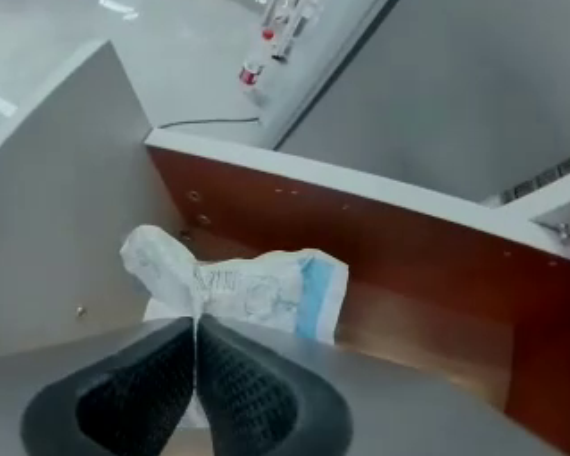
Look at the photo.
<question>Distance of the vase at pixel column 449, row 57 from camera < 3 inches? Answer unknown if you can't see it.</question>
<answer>unknown</answer>
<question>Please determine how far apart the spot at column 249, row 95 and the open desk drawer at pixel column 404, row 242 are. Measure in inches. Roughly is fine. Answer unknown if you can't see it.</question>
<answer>40</answer>
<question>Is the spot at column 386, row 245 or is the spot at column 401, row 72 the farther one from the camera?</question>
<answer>spot at column 401, row 72</answer>
